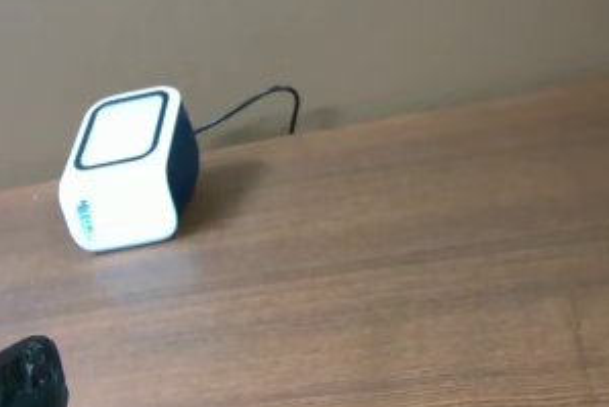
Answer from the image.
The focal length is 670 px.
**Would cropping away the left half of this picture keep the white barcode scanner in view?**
no

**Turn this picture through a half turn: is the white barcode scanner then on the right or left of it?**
right

